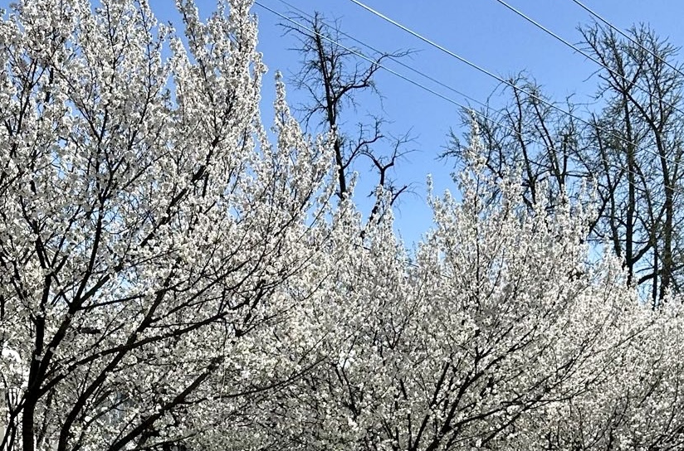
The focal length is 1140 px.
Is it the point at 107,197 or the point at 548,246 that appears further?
the point at 548,246

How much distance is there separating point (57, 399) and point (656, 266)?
25.5m

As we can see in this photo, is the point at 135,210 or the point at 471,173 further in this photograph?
the point at 471,173

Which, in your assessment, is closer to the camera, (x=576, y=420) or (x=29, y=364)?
(x=29, y=364)

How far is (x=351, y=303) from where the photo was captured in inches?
769

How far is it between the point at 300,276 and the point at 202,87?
2693 millimetres

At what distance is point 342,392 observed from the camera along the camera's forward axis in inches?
758

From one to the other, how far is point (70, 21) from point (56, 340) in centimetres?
361

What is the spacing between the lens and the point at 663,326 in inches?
1014

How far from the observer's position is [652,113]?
36.7 metres

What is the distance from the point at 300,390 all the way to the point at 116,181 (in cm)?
676

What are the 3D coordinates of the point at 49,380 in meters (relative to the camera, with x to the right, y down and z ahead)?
(-3.47, 1.84, 13.51)

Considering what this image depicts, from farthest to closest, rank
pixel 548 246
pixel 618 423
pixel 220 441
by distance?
pixel 618 423
pixel 548 246
pixel 220 441

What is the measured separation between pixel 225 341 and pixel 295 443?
240 inches

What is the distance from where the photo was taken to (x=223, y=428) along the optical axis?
1636cm

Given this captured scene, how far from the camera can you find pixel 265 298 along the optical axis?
14277mm

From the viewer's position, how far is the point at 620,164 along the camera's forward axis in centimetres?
3602

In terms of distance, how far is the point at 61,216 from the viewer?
12.8 meters

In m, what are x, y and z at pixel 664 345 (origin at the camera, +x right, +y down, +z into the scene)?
(7.27, 2.70, 25.36)

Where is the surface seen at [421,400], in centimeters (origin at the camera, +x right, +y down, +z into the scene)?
(132, 292, 1886)

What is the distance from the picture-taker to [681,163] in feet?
120

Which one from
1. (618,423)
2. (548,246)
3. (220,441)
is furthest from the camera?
(618,423)

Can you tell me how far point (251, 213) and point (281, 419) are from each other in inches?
241
